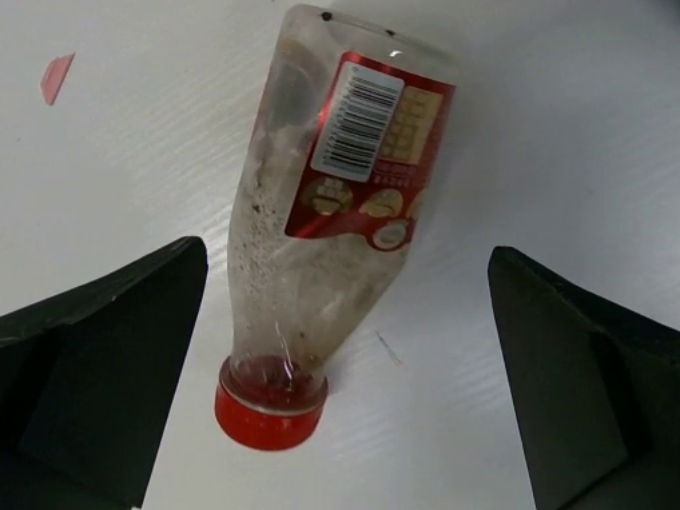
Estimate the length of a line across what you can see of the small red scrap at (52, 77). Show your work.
Real span ~ 1.9 cm
Endpoints: (44, 99), (62, 56)
Span in the image = sqrt((62 - 44)**2 + (99 - 56)**2) = 47 px
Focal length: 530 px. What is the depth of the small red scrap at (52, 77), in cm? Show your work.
Depth = focal length * real span / span in the image = 530 * 1.9 / 47 = 21.4 cm
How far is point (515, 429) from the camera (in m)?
0.211
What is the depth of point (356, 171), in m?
0.152
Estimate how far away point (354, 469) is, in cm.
22.0
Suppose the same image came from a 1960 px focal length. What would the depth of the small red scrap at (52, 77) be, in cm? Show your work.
Depth = focal length * real span / span in the image = 1960 * 1.9 / 47 = 79.2 cm
